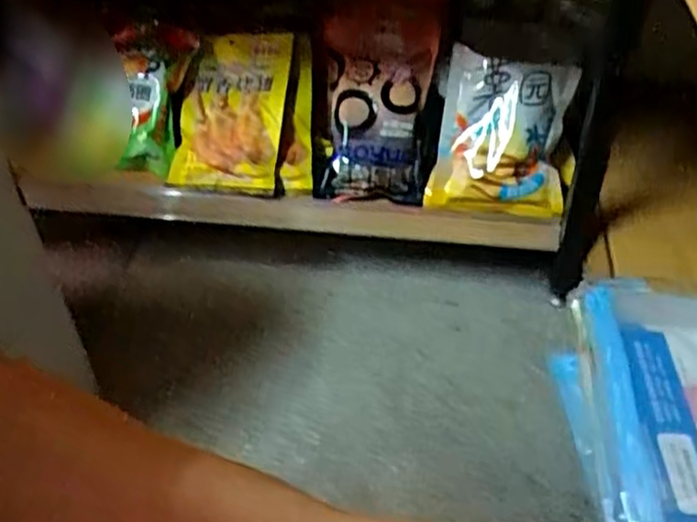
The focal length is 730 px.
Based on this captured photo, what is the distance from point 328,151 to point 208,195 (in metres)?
0.170

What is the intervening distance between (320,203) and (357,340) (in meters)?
0.184

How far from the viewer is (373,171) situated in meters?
0.918

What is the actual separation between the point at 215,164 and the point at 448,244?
1.037 ft

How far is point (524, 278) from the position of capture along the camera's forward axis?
0.939m

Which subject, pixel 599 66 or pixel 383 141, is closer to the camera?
pixel 599 66

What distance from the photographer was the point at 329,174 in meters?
0.977

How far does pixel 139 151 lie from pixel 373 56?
13.33 inches

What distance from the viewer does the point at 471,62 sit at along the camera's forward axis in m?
0.872

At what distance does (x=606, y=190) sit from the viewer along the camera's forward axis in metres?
0.872

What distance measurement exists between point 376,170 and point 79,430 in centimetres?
65.9

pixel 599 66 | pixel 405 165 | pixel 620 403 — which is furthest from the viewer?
pixel 405 165

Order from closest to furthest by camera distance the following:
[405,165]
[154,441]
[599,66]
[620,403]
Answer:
[154,441]
[620,403]
[599,66]
[405,165]

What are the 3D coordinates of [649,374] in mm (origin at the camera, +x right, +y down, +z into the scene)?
(244, 92, 586)

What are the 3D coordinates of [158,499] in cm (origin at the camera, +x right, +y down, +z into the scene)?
(-7.3, 9.1, 27.7)

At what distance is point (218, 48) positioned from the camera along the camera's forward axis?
97.1cm

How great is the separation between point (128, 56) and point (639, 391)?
0.738m

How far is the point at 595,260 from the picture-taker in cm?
90.5

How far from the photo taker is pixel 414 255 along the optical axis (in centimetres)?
94.5

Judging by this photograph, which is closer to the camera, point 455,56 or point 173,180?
point 455,56

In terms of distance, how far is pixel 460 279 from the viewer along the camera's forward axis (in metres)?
0.948

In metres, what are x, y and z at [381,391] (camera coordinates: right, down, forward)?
(0.040, 0.156, 0.868)

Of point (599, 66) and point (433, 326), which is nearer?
point (599, 66)
